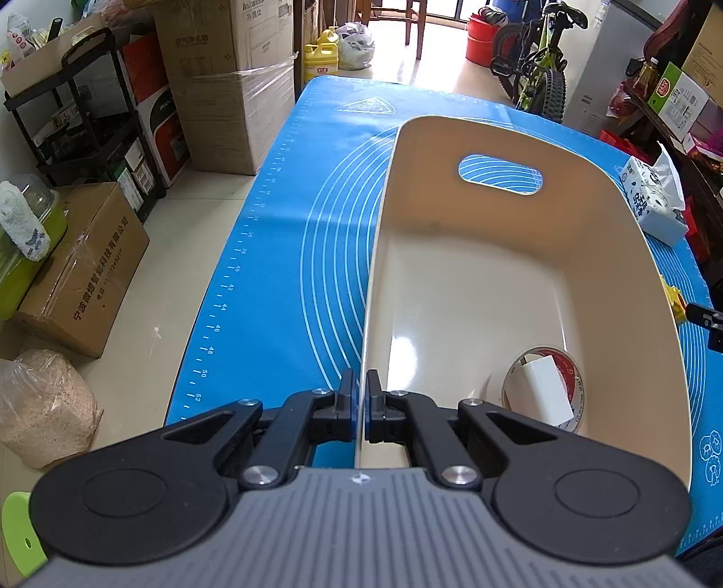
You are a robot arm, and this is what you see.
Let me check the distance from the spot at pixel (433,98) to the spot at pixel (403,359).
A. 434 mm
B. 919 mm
A. 434 mm
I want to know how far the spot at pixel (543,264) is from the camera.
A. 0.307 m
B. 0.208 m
A. 0.307 m
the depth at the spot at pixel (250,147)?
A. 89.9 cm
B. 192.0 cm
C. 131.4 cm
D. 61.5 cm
A. 89.9 cm
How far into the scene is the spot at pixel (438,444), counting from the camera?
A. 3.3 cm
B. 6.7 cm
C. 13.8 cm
B. 6.7 cm
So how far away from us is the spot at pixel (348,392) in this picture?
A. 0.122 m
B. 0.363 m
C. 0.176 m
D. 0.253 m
A. 0.122 m
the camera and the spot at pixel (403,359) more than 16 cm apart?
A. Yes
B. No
A. Yes
